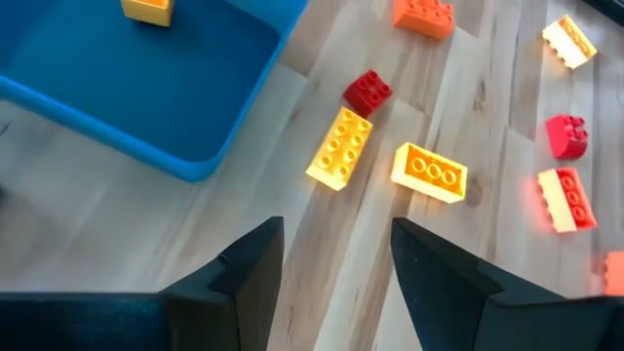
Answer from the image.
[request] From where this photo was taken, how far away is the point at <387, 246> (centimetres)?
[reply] 26.7
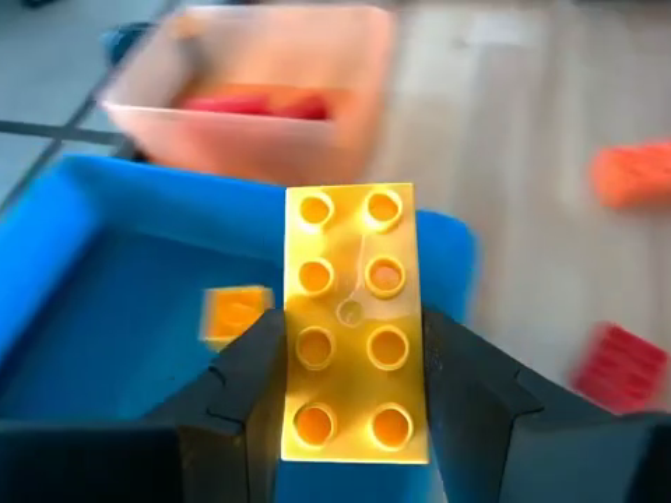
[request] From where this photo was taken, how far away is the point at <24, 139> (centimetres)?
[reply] 180.3
